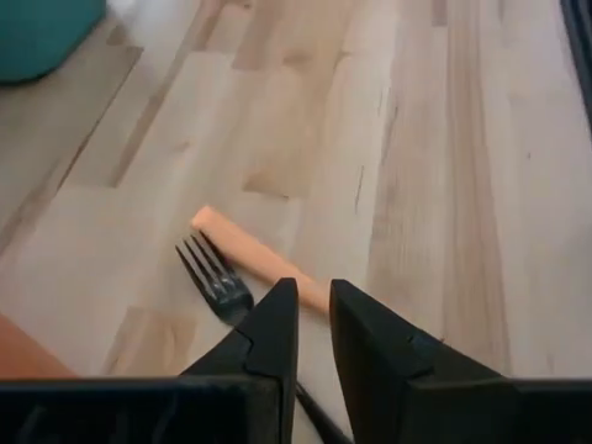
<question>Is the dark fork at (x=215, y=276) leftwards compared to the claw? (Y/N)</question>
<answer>Y</answer>
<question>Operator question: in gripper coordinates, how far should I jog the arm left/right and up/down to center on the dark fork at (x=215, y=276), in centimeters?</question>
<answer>You'd move 4.8cm to the left and 5.5cm down.</answer>
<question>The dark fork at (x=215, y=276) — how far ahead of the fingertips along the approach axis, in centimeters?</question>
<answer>The dark fork at (x=215, y=276): 11.8cm.</answer>
